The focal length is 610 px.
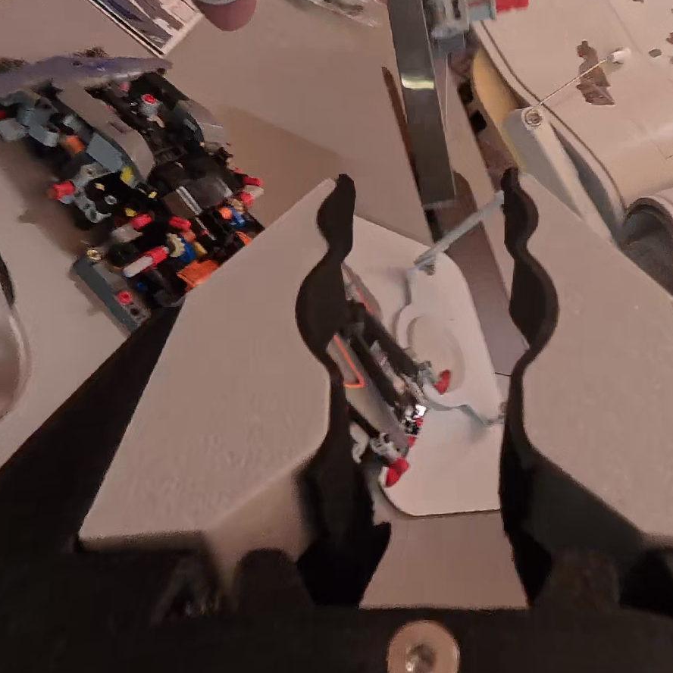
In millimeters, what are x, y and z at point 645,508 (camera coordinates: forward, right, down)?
(64, 34, 18)

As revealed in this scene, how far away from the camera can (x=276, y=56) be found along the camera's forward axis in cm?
51.0

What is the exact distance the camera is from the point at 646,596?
0.215 ft

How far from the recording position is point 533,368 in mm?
80

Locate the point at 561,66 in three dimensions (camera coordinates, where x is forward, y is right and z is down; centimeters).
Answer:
(35.1, 14.6, -17.4)

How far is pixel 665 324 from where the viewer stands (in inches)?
3.29

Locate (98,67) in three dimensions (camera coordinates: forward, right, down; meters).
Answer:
(0.321, -0.119, -0.142)

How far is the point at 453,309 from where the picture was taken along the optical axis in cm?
52.5

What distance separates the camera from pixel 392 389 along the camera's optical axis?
0.333 meters

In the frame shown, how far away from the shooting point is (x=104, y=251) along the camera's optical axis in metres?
0.311

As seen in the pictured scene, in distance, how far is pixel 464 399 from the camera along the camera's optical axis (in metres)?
0.473

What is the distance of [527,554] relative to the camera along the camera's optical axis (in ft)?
1.421
